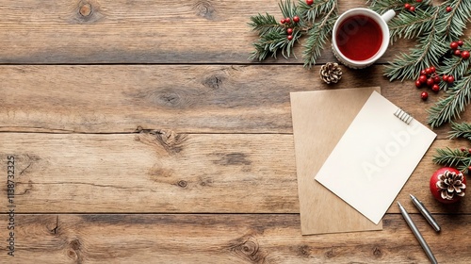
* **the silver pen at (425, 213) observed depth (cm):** 126
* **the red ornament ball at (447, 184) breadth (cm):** 6
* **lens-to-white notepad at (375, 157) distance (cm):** 128
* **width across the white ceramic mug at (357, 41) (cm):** 9
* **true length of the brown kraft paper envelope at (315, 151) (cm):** 22
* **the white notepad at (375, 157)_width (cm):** 12
